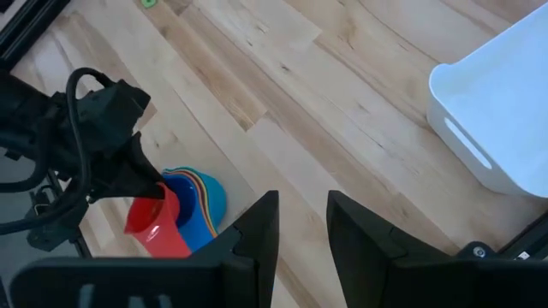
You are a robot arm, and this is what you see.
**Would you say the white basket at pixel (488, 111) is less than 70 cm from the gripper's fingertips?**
Yes.

